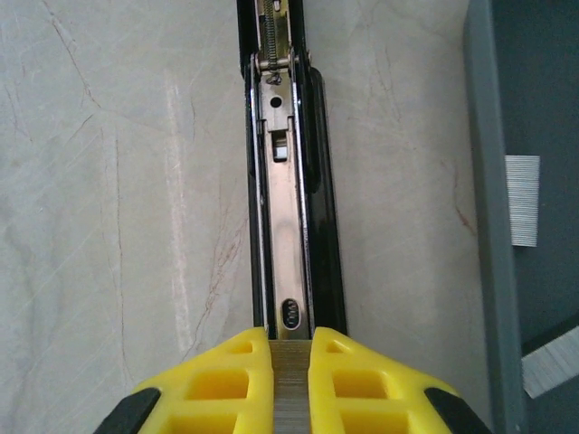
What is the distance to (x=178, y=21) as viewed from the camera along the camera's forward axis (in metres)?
0.16

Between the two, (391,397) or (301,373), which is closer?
(391,397)

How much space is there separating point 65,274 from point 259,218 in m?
0.10

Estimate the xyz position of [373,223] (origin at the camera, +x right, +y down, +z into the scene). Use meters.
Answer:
(0.034, 0.002, 0.138)

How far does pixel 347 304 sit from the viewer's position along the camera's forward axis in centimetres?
13.7

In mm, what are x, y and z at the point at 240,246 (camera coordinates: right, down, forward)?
(-19, 12, 147)

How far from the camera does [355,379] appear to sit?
71 mm

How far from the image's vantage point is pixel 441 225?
134mm

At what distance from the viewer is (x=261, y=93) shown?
123 millimetres

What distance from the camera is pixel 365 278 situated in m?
0.14

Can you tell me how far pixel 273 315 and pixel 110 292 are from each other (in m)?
0.09

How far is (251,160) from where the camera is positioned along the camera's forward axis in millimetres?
121

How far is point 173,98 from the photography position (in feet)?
0.52

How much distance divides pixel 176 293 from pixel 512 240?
12.9 centimetres

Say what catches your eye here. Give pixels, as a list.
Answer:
- staple strip (291, 380)

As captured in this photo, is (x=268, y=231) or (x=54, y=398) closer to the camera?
(x=268, y=231)

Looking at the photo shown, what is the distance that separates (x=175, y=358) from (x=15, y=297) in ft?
0.27

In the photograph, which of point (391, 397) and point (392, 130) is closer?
point (391, 397)
